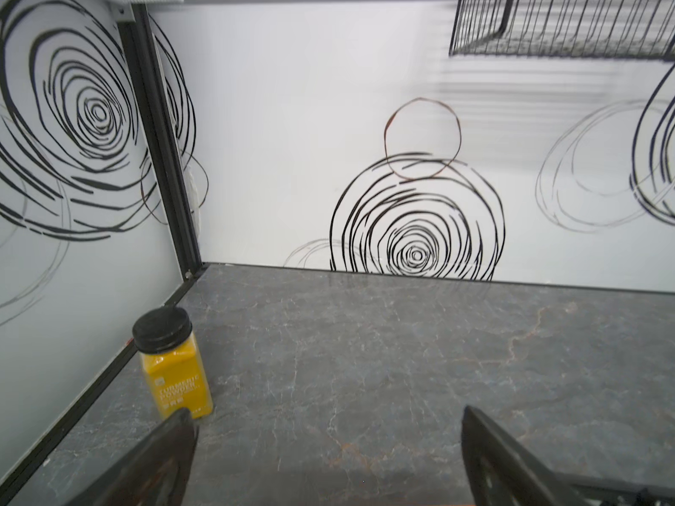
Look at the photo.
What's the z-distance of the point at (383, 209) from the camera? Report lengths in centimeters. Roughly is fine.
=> ~52 centimeters
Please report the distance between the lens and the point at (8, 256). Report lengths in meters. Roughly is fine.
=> ~0.26 meters
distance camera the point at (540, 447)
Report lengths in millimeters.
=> ~269 millimeters
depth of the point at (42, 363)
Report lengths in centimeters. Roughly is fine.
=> ~29 centimeters
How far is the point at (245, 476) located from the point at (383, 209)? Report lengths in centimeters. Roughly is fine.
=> ~41 centimeters
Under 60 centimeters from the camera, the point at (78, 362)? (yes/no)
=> yes
